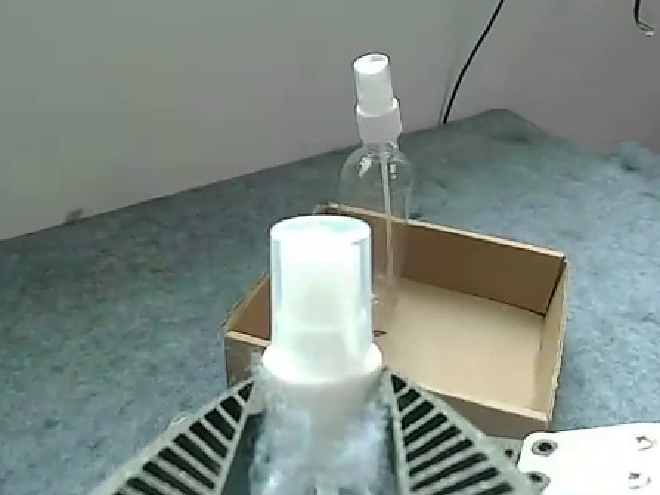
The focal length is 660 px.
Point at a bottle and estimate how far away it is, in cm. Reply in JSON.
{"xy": [377, 179], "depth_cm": 37.7}
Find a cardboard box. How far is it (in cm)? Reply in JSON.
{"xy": [479, 327], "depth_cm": 40.4}
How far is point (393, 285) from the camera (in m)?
0.429
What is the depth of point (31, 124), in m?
0.443
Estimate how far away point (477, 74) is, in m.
0.689
